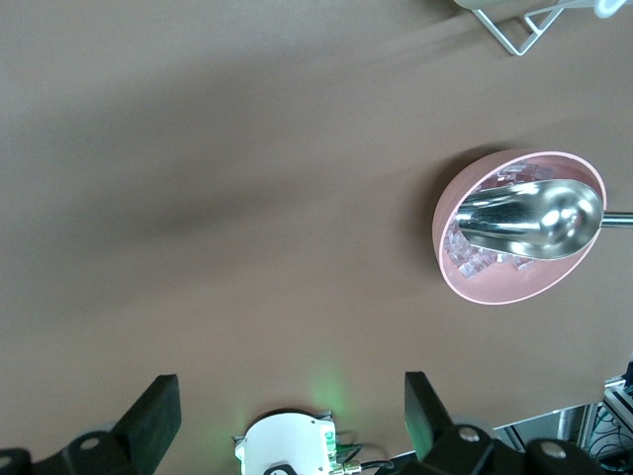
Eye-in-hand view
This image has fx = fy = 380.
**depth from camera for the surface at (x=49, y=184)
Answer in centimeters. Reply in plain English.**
Along the camera's viewing axis, the surface at (x=49, y=184) is 42.9 cm out.

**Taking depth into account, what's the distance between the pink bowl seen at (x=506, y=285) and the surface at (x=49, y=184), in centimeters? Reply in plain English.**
Measured in 3D, the distance from the pink bowl seen at (x=506, y=285) to the surface at (x=49, y=184) is 57.0 cm.

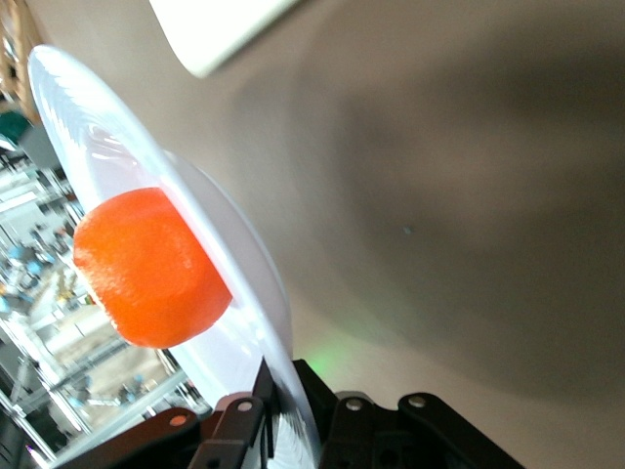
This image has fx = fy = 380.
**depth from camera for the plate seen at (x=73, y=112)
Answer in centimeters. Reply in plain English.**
Along the camera's viewing axis, the plate seen at (x=73, y=112) is 15.8 cm out.

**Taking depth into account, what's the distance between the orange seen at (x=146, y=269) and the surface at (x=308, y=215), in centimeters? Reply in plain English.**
Measured in 3D, the distance from the orange seen at (x=146, y=269) to the surface at (x=308, y=215) is 16.4 cm.

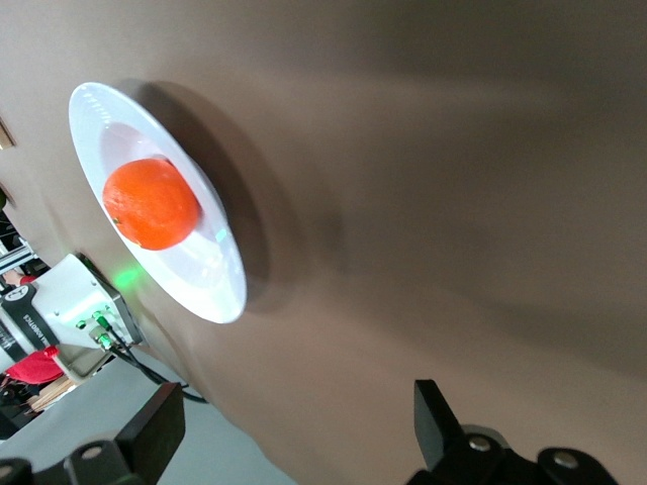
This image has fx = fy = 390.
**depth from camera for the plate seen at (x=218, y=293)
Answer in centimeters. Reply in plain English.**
Along the camera's viewing axis, the plate seen at (x=218, y=293) is 33.5 cm out.

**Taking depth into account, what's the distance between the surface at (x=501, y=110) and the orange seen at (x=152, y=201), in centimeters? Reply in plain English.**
Measured in 3D, the distance from the surface at (x=501, y=110) to the orange seen at (x=152, y=201) is 23.5 cm.

